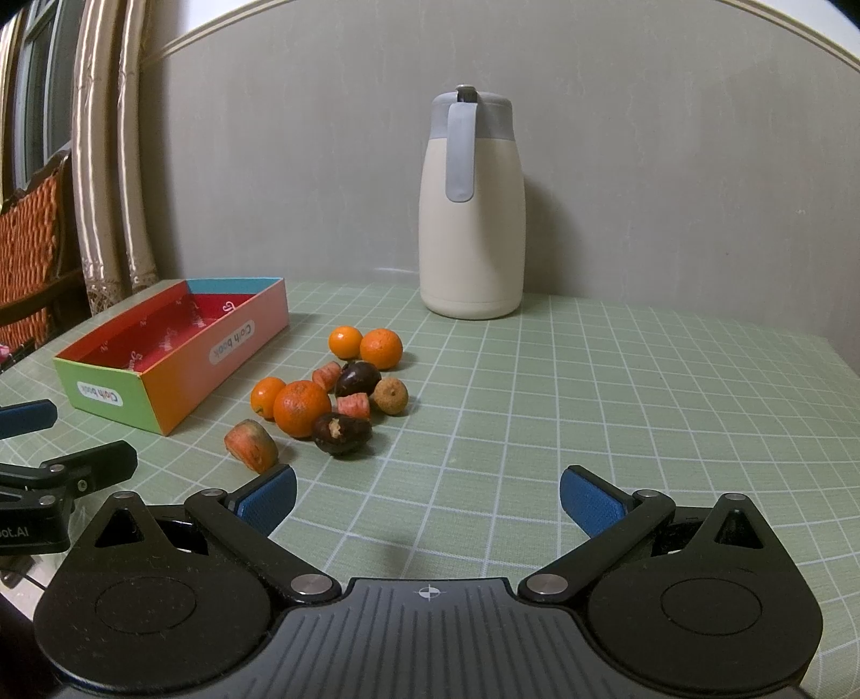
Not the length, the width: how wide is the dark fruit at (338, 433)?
Approx. 1.4in
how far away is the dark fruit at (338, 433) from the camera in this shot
Approx. 9.6in
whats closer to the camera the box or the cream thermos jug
The cream thermos jug
